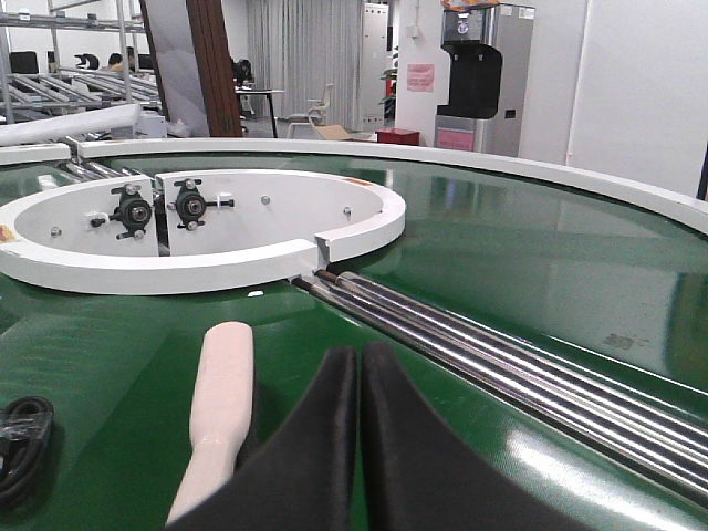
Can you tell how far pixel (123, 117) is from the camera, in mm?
Roughly 1852 millimetres from the viewpoint.
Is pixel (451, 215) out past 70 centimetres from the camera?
Yes
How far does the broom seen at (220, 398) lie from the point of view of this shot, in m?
The depth is 0.338 metres.
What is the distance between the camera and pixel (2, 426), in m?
I'd estimate 0.364 metres.
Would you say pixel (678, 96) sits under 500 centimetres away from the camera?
Yes
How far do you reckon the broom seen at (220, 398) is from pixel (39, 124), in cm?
I get 178.1 centimetres.
